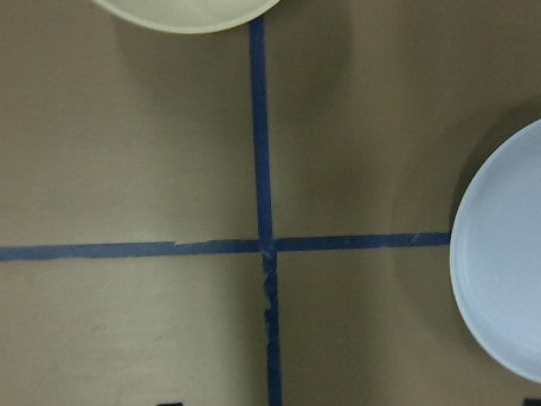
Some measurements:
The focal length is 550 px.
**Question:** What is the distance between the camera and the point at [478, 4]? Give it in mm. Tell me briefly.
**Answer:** The camera is 370 millimeters from the point at [478, 4].

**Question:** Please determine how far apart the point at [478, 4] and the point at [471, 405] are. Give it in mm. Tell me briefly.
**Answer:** Roughly 293 millimeters in a straight line.

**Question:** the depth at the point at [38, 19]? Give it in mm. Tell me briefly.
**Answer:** The point at [38, 19] sits about 363 millimeters away.

